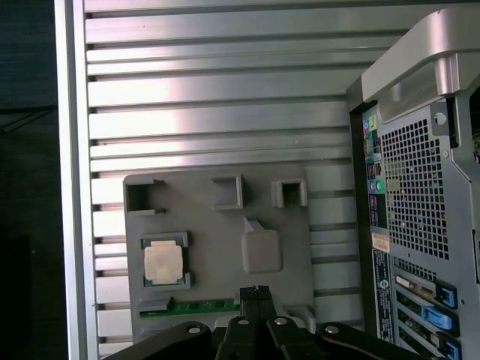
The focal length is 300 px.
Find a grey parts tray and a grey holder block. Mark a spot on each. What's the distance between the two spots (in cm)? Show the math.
Grey parts tray: at (219, 223), depth ≈ 35.5 cm
Grey holder block: at (289, 191), depth ≈ 34.6 cm
Gap across the image ≈ 9.0 cm
Depth gap = 35.5 - 34.6 = 0.9 cm
Straight-line distance = √(gap across the image² + depth gap²) = √(9.0² + 0.9²) = 9.0 cm
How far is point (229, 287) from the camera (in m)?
0.353
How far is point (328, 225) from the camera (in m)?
0.364
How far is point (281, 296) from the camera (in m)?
0.354
